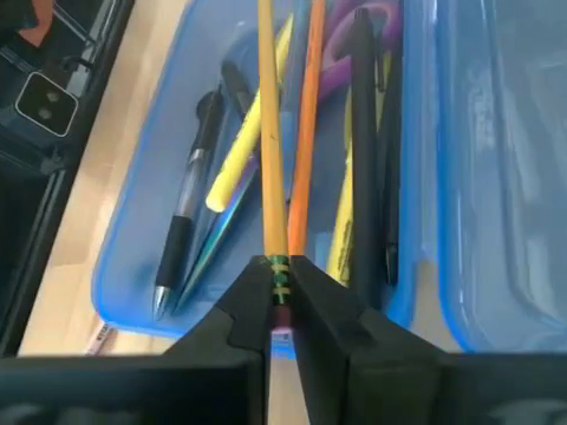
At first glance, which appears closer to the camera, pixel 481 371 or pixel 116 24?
pixel 481 371

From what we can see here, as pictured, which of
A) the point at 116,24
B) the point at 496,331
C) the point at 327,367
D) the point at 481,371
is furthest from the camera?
the point at 116,24

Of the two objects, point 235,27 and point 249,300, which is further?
point 235,27

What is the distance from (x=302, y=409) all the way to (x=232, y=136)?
15.2cm

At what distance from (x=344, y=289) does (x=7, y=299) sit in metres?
0.28

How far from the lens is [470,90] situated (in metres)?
0.17

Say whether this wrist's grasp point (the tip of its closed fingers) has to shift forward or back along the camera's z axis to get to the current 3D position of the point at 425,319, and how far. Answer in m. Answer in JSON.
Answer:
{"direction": "forward", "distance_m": 0.025}

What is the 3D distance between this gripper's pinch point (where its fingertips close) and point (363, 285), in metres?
0.04

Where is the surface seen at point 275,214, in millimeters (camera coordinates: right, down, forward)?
(-2, 0, 108)

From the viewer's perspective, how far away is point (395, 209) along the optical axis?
0.15 m

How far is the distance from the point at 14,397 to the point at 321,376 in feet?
0.17

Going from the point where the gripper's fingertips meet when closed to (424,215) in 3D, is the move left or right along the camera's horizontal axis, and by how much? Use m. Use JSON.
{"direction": "right", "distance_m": 0.052}

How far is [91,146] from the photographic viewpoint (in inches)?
11.95

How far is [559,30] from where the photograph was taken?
163mm

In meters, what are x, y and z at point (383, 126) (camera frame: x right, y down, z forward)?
(0.041, -0.036, 0.164)

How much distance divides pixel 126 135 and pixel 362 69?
19.3 cm

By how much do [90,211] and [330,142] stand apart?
18.4 cm

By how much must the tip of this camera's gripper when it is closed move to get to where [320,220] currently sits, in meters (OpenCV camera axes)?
(0.015, -0.015, 0.060)

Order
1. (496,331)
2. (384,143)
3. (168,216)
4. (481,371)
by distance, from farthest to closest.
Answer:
(168,216)
(384,143)
(496,331)
(481,371)

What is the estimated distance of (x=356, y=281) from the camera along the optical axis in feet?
0.45

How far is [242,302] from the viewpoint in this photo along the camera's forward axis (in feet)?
0.24

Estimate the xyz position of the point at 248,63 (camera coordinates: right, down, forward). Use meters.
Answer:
(-0.023, -0.097, 0.248)

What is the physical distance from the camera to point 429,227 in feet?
0.48

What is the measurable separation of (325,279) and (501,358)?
0.165ft

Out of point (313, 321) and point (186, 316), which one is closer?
point (313, 321)

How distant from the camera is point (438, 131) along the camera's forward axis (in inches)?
6.45

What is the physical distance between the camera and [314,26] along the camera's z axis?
187 millimetres
